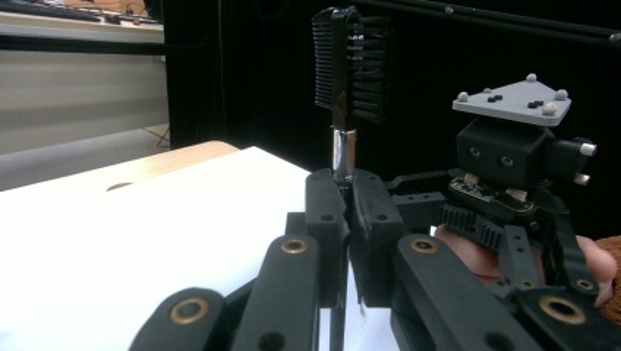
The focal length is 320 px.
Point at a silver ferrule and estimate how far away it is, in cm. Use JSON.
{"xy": [343, 144], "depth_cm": 9.8}
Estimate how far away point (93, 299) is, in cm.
27.0
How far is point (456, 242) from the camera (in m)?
0.20
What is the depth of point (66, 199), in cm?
40.6
